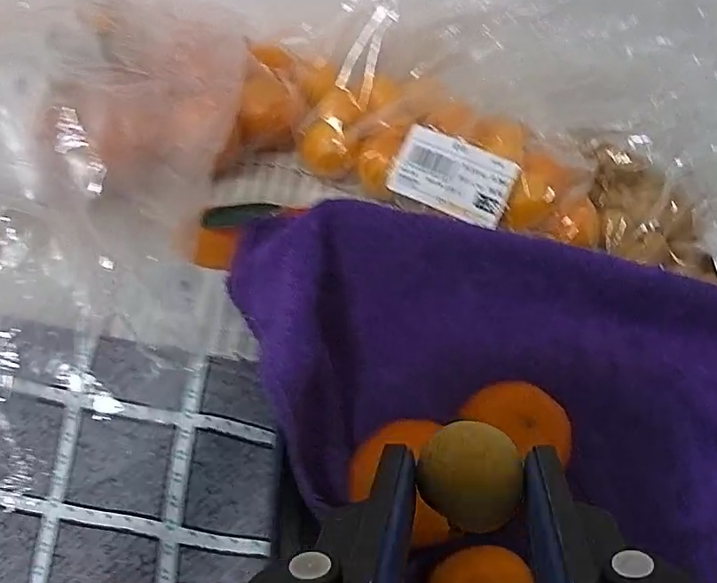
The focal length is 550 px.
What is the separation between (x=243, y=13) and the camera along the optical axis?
298 mm

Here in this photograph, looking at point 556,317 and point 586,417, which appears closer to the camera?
point 586,417

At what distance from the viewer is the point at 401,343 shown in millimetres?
214

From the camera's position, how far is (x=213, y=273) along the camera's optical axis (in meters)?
0.224

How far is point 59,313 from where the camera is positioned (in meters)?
0.186

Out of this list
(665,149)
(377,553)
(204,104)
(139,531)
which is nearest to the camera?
(377,553)

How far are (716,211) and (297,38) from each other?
0.265m

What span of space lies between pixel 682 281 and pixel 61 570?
28.7cm

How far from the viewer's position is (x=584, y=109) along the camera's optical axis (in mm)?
291

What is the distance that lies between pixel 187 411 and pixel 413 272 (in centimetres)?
10.2

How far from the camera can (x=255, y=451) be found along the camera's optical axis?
0.585ft

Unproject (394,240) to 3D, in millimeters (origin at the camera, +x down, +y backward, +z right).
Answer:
(-20, -214, 14)

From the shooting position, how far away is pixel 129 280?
20.1 centimetres

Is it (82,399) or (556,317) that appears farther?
(556,317)

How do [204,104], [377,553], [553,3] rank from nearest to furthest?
[377,553]
[204,104]
[553,3]

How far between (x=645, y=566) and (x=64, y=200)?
211 millimetres

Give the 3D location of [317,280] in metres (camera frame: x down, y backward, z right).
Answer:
(-0.004, -0.191, -0.015)

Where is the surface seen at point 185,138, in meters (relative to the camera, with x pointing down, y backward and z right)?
(-0.062, -0.209, -0.072)

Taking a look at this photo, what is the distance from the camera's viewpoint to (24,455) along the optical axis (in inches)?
6.16

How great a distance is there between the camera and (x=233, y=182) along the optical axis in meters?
0.271

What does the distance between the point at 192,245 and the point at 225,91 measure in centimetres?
6.8

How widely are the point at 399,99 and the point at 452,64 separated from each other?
1.41 inches

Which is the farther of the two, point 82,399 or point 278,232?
point 278,232
